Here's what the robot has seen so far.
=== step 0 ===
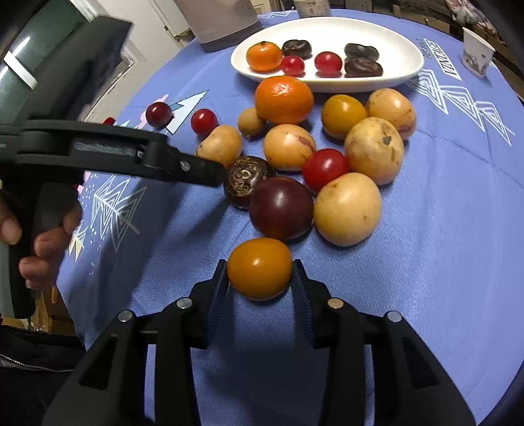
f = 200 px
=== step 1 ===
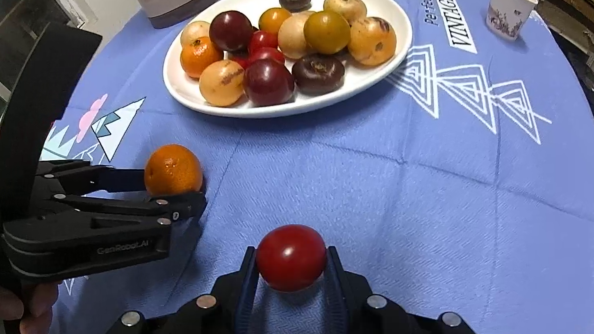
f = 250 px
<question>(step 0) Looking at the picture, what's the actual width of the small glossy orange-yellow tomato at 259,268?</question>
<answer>~4 centimetres</answer>
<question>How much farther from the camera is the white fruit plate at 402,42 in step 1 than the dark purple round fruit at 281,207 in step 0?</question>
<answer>6 centimetres</answer>
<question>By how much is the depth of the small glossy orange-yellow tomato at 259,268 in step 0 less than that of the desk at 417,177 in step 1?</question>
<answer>6 centimetres</answer>
